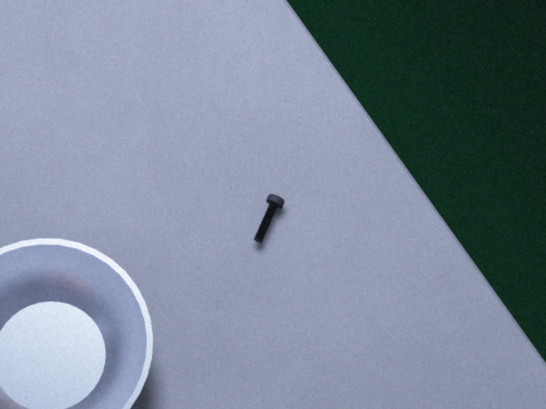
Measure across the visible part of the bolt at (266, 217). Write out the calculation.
Real size ~ 2.6 cm
Opposite edges: (255, 240), (277, 196)
Apparent size = sqrt((277 - 255)**2 + (240 - 196)**2) = 49 px
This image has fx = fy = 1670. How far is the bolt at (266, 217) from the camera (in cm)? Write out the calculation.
Depth = focal length * real size / apparent size = 1670 * 2.6 / 49 = 88.6 cm
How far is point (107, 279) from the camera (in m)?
0.863
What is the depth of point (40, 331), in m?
0.873
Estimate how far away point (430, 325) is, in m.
0.880
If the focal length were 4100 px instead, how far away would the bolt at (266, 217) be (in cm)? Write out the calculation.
Depth = focal length * real size / apparent size = 4100 * 2.6 / 49 = 217.6 cm
